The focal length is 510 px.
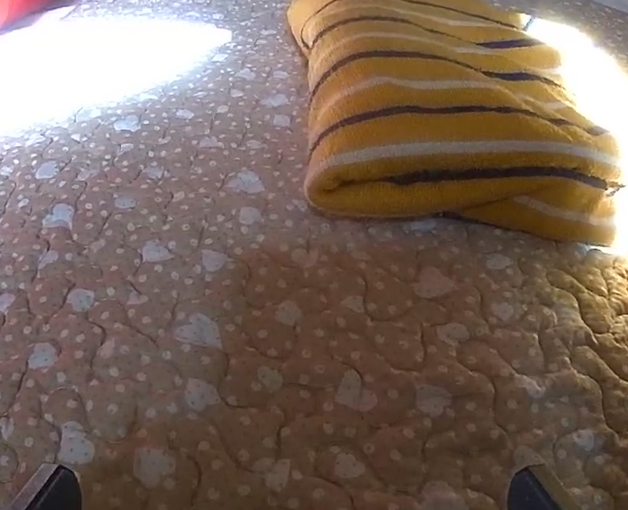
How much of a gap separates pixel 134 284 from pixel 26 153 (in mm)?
152

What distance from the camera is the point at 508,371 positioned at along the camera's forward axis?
185mm

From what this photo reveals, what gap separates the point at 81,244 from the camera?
22.9cm

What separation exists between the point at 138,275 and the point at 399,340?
4.51 inches

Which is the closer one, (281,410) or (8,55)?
(281,410)

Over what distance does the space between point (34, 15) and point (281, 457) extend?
1.982 ft

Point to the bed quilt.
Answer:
(216, 387)

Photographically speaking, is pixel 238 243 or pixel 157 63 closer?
pixel 238 243

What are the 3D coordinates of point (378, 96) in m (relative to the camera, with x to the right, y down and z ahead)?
(0.029, -0.073, 0.226)

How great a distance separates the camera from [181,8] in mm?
482

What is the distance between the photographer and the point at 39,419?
0.160 metres

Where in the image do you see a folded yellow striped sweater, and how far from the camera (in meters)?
[453, 97], 0.229 meters

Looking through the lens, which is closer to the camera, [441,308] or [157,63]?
[441,308]

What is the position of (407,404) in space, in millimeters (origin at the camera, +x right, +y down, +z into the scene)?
(34, 53, 175)

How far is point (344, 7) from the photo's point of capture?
0.288m

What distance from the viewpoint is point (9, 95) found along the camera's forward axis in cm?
35.1

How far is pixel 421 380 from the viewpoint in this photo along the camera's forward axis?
0.599 ft

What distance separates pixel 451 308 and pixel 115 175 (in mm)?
190

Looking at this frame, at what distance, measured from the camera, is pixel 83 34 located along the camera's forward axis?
1.441 ft
